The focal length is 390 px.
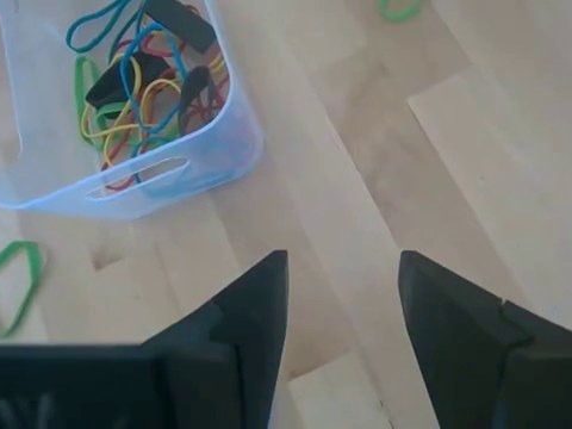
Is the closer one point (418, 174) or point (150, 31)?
point (418, 174)

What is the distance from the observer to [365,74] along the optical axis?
254mm

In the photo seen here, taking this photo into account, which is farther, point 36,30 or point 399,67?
point 36,30

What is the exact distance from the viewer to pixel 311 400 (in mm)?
217

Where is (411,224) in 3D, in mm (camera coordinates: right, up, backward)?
(75, -6, -226)

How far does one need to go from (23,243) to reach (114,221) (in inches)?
2.89

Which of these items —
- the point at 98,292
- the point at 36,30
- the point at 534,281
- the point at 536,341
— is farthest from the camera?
the point at 36,30

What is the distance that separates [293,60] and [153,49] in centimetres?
9.7

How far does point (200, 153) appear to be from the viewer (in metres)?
0.204

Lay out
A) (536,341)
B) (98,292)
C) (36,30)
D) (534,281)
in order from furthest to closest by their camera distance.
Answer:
(36,30), (98,292), (534,281), (536,341)

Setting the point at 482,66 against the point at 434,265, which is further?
the point at 482,66

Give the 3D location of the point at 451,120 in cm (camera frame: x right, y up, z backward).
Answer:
(10.2, 5.8, -23.5)

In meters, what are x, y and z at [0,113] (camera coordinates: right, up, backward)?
(-0.226, 0.080, -0.315)

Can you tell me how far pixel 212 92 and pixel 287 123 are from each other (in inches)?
2.15

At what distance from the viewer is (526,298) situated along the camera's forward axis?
0.204 m

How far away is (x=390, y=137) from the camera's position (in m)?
0.241

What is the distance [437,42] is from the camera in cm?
24.8

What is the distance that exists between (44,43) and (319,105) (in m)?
0.238

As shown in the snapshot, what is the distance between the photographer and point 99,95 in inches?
10.52

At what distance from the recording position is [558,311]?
0.199m

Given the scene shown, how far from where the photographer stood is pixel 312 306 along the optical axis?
22.9 centimetres

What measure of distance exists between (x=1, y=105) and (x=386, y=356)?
34.5cm

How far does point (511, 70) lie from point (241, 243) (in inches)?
7.91
